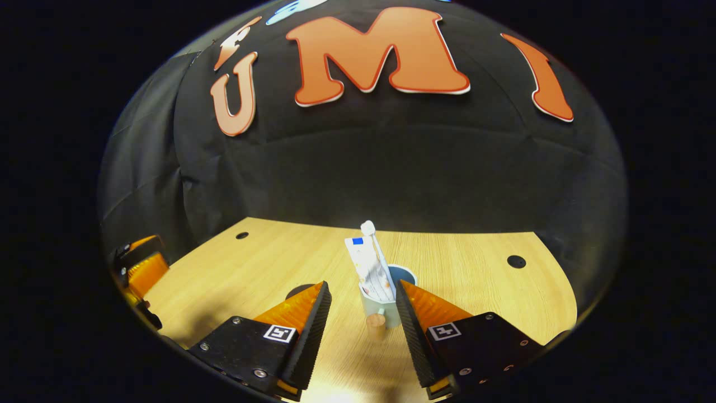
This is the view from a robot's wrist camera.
Given pixel 335,138 and pixel 363,98, return the one farther from the camera.
pixel 335,138

Give the depth of pixel 235,99 relative to the camera.
39.8 cm

I'd like to know which is nearer the camera: pixel 221,267 or pixel 319,296.
pixel 319,296

depth from camera for pixel 300,159
47.1 cm

What's the range from the camera to pixel 361,173?
43.9 cm

Next, the distance between pixel 361,173 and pixel 319,296.
36.6 cm

